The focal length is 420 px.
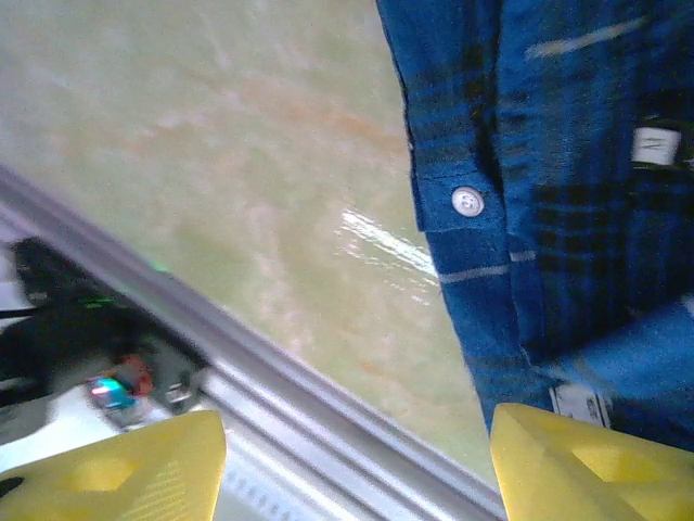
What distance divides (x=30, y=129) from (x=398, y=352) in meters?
0.309

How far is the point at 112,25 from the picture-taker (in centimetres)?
24.5

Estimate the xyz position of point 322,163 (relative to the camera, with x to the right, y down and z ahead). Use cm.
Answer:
(-1.4, -5.1, 21.8)

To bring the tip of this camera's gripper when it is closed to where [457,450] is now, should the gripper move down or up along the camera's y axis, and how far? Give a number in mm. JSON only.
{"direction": "down", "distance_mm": 74}

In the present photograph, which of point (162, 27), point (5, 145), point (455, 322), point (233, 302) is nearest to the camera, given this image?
point (455, 322)

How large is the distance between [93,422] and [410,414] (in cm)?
34.4

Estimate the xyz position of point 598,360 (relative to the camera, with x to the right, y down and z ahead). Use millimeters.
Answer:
(83, 33, 140)

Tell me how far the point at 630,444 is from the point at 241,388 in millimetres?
278

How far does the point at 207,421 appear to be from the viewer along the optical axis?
84 millimetres

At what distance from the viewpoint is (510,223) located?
0.153 meters

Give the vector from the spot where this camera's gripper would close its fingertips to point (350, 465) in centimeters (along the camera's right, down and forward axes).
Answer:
(-0.1, 10.4, 19.7)

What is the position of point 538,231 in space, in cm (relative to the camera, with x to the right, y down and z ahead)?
(6.7, -1.0, 14.9)

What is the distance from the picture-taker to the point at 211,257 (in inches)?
10.81

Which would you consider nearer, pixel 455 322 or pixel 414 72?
pixel 414 72

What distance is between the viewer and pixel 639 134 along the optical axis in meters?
0.125

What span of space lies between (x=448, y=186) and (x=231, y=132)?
0.136 metres

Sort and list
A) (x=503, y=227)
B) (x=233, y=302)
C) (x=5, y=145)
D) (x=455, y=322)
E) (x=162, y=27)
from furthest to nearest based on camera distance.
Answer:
(x=5, y=145), (x=233, y=302), (x=162, y=27), (x=455, y=322), (x=503, y=227)

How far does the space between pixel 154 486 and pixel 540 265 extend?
0.456 feet

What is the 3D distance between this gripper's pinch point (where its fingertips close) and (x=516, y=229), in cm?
9.7

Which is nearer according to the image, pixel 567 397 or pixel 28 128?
pixel 567 397

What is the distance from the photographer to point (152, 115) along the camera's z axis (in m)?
0.255

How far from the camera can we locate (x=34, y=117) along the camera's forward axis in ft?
0.992

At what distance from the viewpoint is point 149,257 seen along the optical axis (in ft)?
0.987

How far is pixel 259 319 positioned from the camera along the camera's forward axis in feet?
0.905

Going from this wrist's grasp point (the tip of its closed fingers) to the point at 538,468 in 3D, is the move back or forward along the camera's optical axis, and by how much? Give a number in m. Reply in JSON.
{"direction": "back", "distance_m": 0.022}

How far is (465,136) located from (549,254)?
0.052 m

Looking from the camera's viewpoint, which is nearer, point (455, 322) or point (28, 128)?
point (455, 322)
